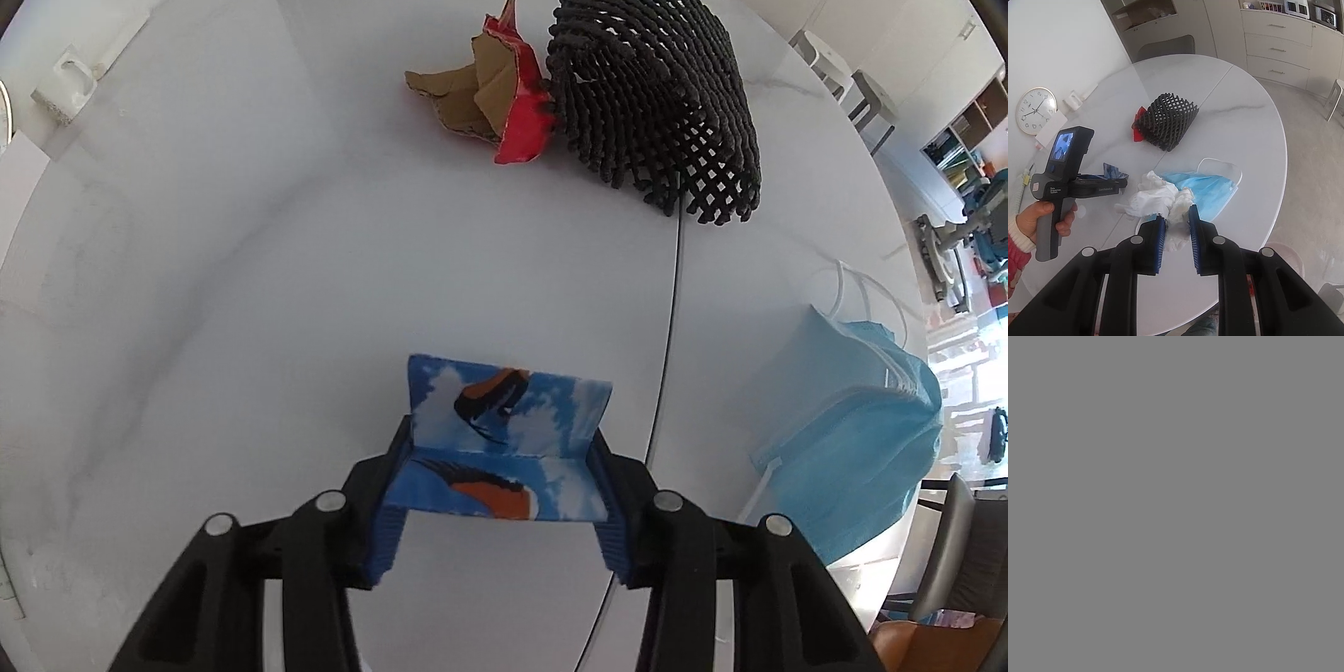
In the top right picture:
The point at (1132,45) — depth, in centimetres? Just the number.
203
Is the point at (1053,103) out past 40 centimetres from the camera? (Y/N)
Y
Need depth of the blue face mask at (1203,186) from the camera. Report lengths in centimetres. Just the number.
23
